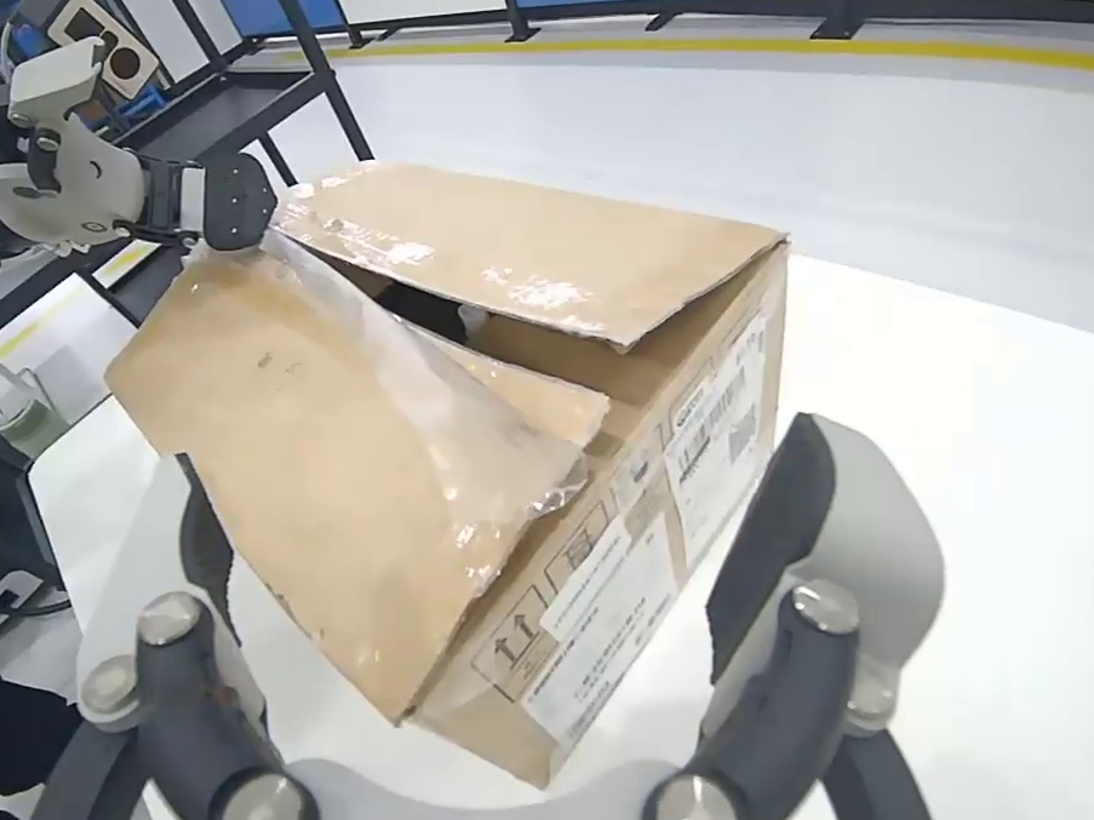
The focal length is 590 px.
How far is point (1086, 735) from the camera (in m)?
0.225
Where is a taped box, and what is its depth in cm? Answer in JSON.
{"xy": [480, 514], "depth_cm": 18.7}
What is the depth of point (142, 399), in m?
0.309
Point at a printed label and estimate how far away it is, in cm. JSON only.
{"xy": [716, 451], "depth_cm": 27.8}
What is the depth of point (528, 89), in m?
2.583
